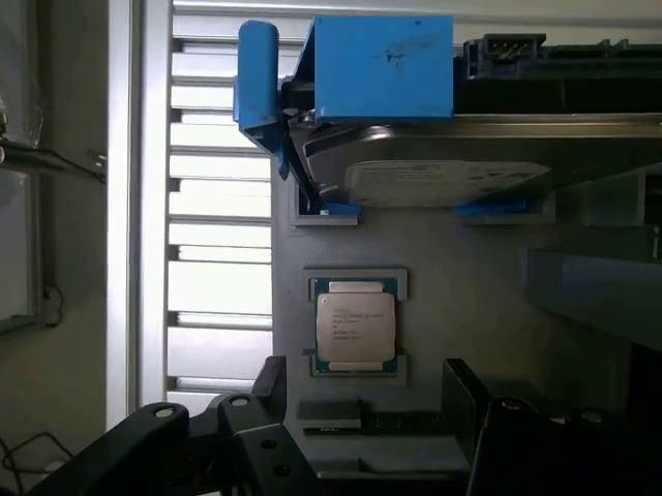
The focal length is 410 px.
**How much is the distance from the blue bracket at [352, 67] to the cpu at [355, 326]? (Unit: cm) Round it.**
16

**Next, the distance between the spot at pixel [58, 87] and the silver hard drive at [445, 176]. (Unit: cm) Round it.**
123

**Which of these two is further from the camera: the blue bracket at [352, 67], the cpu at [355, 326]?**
cpu

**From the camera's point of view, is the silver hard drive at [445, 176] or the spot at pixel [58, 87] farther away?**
spot at pixel [58, 87]

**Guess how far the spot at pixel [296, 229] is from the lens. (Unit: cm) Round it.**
23

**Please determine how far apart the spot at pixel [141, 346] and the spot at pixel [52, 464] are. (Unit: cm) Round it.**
121

